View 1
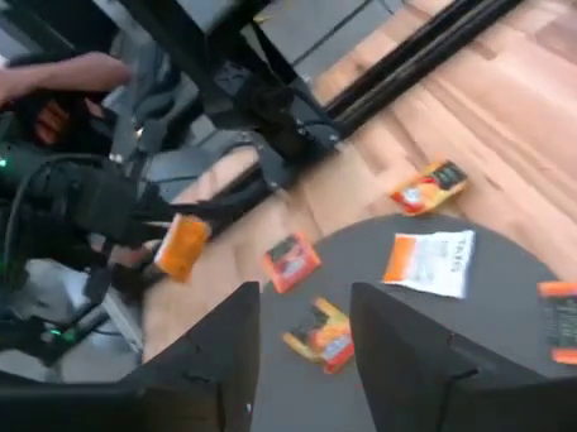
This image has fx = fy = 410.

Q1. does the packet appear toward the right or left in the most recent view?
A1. right

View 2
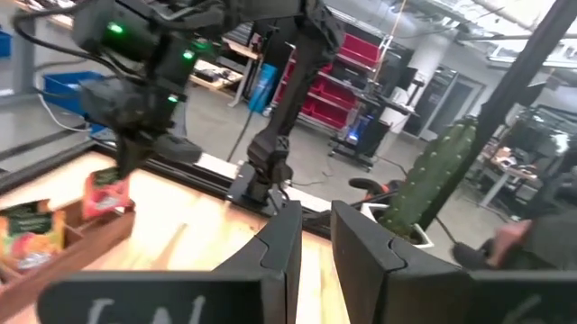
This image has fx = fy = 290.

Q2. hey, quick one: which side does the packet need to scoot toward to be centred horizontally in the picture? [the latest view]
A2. right

